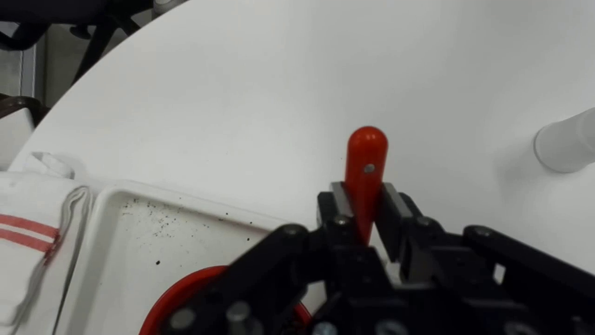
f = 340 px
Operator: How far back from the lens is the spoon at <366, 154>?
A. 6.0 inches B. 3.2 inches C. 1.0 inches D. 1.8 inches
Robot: A. 6.0 inches
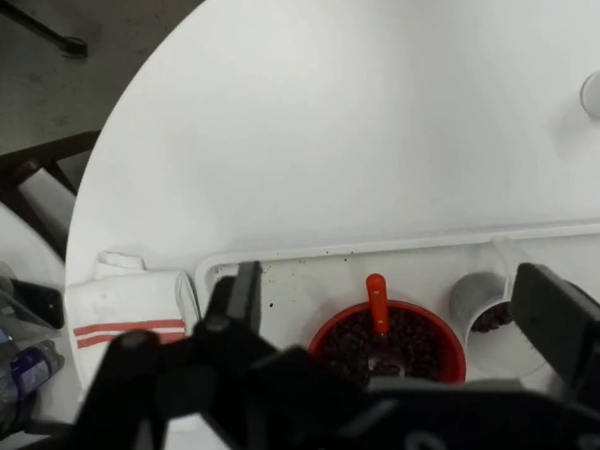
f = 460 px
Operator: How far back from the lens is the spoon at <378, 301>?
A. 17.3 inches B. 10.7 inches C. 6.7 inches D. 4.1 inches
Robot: A. 17.3 inches
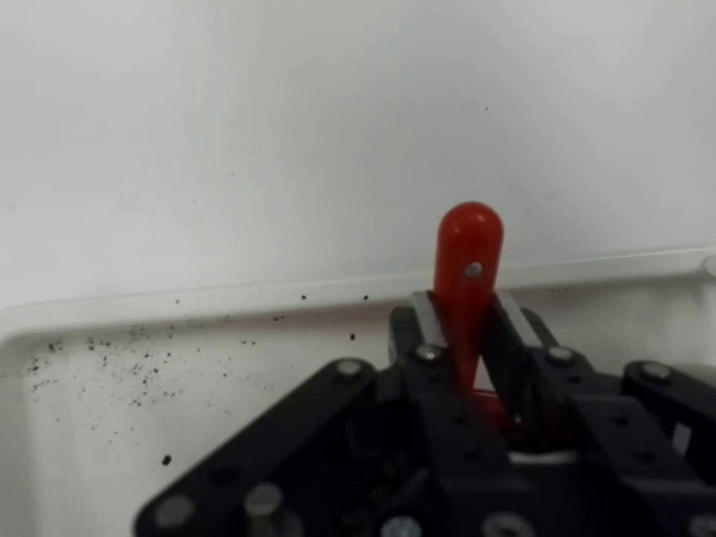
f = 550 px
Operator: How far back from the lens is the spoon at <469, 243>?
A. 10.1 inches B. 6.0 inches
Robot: B. 6.0 inches
